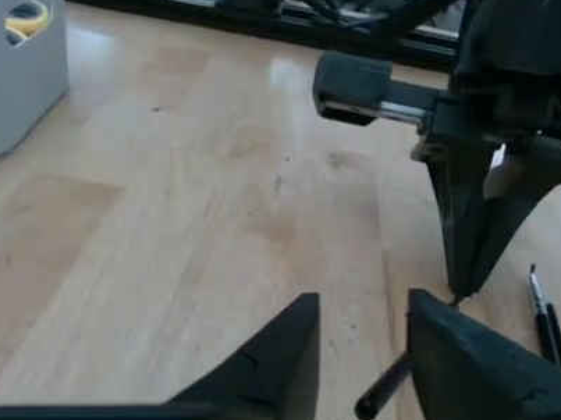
- What is the distance between the camera and point (538, 117)? [inches]
- Approx. 6.9 in
- What's the depth to point (45, 11)? [inches]
- Approx. 11.1 in
- How much further away from here is point (77, 88) than point (89, 333)? [inches]
- Approx. 6.1 in
- How far is it from point (362, 252) over to point (89, 333)? [inches]
- Approx. 5.0 in
- Answer this for the image: point (485, 189) closer to the camera than point (105, 344)? Reply YES or NO.
- NO
